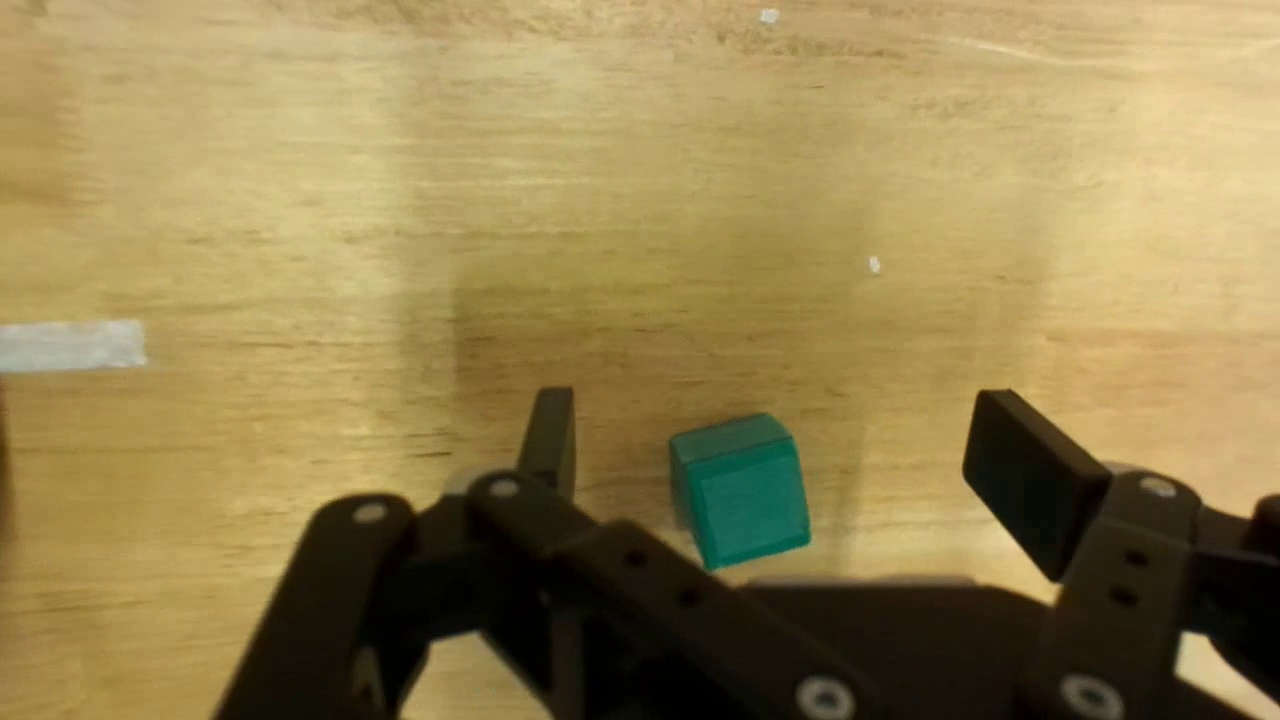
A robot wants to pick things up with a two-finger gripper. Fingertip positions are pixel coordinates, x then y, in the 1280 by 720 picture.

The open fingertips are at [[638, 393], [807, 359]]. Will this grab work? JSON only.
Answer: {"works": false, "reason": "misses"}

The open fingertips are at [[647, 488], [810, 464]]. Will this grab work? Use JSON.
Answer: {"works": true}

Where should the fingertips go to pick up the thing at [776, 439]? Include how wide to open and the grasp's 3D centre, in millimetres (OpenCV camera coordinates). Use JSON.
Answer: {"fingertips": [[643, 498], [816, 455]], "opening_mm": 56, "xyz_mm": [27, 35, 227]}

